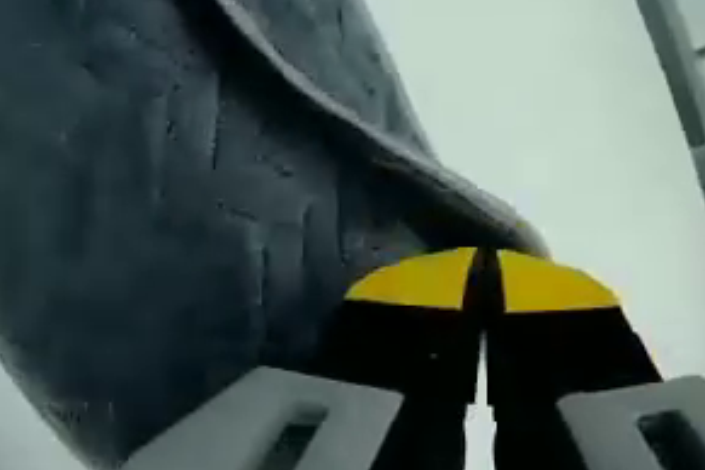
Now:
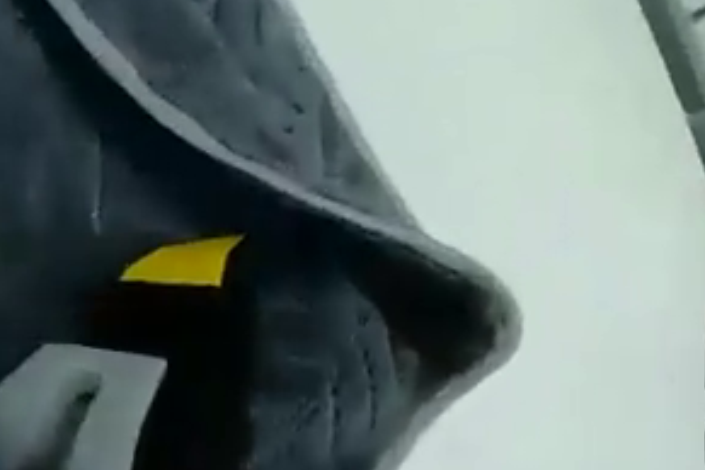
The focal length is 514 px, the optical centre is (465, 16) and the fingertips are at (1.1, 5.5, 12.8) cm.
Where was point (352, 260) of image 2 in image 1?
[411, 211]
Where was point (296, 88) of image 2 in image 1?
[370, 74]
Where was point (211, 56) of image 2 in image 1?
[311, 33]
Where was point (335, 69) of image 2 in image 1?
[397, 63]
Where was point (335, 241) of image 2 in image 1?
[400, 191]
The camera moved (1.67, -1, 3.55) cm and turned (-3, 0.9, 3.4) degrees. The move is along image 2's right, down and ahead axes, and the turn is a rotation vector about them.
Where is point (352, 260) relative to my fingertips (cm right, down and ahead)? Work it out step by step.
In image 1: (411, 211)
Lens distortion: too large to triangulate
Depth ≈ 13.5 cm
Right of the camera ≈ -3.3 cm
Down from the camera ≈ 7.1 cm
From the fingertips = (right, down, depth) - fingertips = (-3.3, 7.1, 13.5) - (1.1, 5.5, 12.8) = (-4.4, 1.6, 0.7) cm
Between the fingers? maybe
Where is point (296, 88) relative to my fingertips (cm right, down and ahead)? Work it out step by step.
In image 1: (370, 74)
Lens distortion: too large to triangulate
Depth ≈ 15.9 cm
Right of the camera ≈ -5.5 cm
Down from the camera ≈ 2.3 cm
From the fingertips = (right, down, depth) - fingertips = (-5.5, 2.3, 15.9) - (1.1, 5.5, 12.8) = (-6.6, -3.2, 3.1) cm
Between the fingers? no
